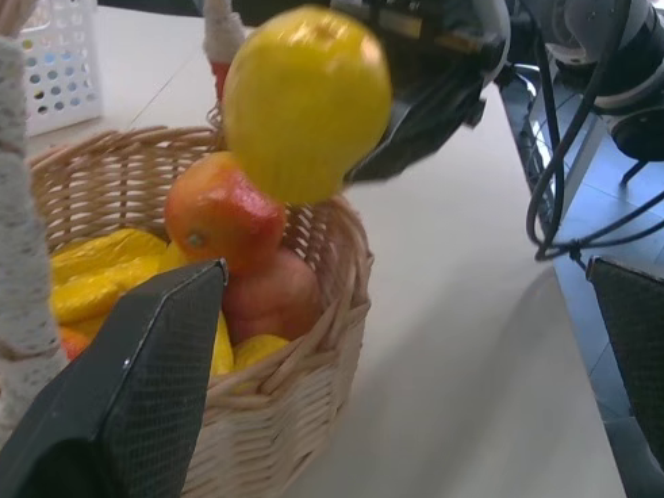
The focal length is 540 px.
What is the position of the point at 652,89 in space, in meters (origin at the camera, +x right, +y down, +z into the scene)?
(0.203, -0.101, 0.328)

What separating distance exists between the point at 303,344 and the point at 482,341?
0.606ft

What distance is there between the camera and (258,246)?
0.271 metres

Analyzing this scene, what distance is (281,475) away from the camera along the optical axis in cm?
25.9

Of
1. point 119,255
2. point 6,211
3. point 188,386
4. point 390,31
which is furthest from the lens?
point 119,255

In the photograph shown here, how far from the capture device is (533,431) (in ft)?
1.031

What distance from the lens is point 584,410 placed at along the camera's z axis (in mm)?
328

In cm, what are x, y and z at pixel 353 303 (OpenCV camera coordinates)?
(1.0, 2.5, 24.6)

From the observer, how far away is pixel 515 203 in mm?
489

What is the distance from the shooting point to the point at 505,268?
0.422m

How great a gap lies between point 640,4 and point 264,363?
28.0 cm

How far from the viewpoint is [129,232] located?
328 mm

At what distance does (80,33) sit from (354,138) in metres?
0.423

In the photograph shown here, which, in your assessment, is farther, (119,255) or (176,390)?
(119,255)

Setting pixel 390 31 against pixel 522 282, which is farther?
pixel 522 282

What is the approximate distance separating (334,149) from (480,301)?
10.47 inches

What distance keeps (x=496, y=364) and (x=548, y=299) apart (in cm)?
8.5

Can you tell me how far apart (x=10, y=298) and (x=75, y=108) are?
0.424 metres

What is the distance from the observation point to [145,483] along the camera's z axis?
2.58 inches

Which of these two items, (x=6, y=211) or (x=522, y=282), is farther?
(x=522, y=282)

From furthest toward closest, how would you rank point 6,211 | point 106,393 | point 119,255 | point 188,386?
point 119,255 > point 6,211 > point 188,386 > point 106,393

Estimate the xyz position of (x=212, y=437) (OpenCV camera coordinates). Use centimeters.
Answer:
(-4.6, 7.2, 20.7)

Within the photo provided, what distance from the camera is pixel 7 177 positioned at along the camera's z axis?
0.426 ft
